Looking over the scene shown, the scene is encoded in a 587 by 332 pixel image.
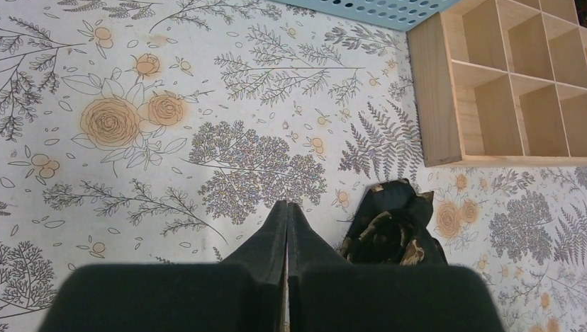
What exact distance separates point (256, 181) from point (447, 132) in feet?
0.715

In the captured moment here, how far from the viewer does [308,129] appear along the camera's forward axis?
302 mm

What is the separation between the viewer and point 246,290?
39mm

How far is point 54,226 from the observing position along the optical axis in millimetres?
204

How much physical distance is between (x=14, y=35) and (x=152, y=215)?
0.157 metres

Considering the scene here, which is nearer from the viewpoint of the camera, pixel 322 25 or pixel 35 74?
pixel 35 74

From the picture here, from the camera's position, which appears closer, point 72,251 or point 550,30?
point 72,251

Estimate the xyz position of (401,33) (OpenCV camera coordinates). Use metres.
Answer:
(0.135, -0.166, 0.381)

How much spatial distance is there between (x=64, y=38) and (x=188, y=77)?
0.297 feet

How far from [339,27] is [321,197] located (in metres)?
0.193

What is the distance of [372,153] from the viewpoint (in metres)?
0.331

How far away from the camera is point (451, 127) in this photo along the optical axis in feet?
1.082

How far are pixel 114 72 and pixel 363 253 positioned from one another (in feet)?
0.852

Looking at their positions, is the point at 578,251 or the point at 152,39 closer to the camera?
the point at 152,39

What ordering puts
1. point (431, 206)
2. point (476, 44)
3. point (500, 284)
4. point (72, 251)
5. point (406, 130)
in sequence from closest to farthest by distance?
point (72, 251) < point (431, 206) < point (406, 130) < point (500, 284) < point (476, 44)

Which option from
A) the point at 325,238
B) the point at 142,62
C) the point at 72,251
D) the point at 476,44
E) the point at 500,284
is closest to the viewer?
the point at 72,251

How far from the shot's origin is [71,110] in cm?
22.0

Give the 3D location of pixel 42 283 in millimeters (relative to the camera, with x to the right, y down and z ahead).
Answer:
(-165, 77, 197)

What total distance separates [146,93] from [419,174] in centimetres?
29.6

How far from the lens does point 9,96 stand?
206 mm

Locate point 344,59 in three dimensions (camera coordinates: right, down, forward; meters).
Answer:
(0.056, -0.118, 0.336)

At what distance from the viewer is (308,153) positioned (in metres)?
0.297

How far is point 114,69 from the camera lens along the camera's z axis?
23.6cm
